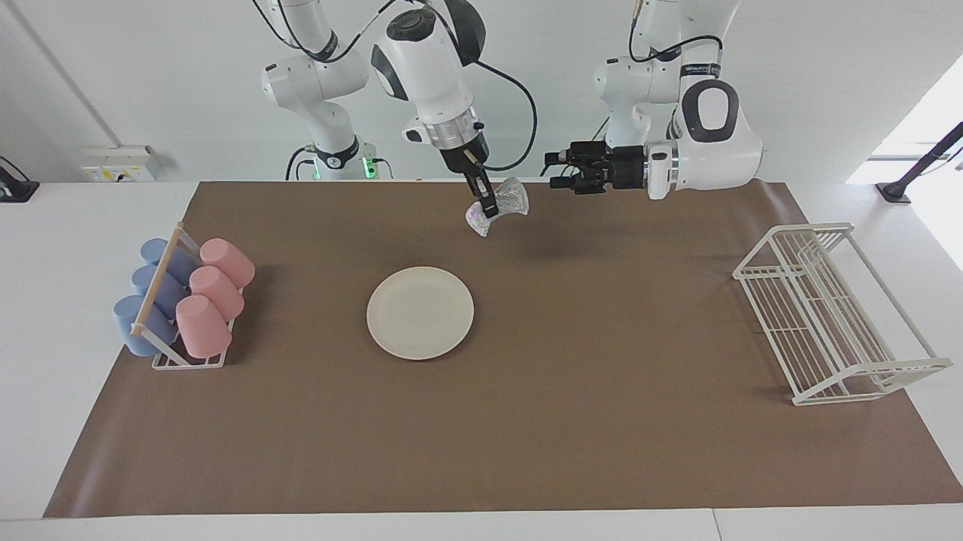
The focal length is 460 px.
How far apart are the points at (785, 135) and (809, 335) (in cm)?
133.3
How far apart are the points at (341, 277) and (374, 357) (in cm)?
22.2
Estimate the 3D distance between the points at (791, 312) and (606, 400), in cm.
47.8
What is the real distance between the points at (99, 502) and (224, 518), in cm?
21.5
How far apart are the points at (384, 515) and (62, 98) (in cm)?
191.5
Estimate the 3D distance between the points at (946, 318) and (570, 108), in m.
1.280
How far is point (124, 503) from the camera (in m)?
0.780
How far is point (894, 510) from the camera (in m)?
0.802
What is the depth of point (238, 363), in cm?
93.2
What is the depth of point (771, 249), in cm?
94.0
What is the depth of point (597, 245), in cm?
113.1
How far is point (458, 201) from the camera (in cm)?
120.6
